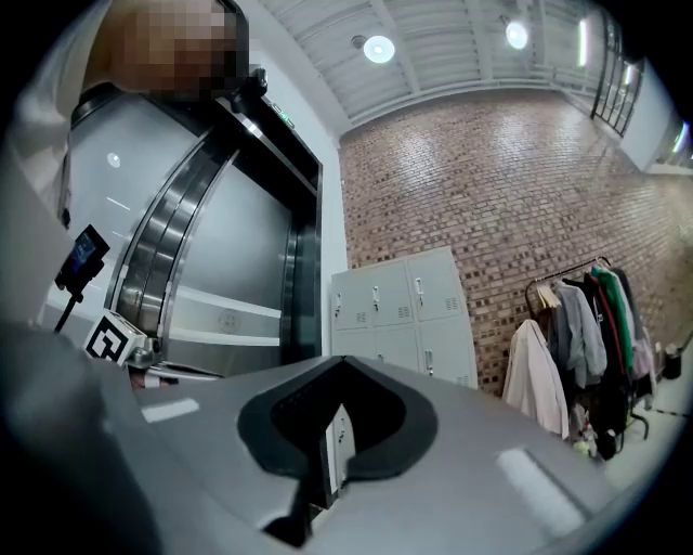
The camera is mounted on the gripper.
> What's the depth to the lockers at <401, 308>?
1.01 m
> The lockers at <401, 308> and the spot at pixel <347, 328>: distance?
0.42 m
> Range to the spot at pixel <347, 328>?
1.16 m
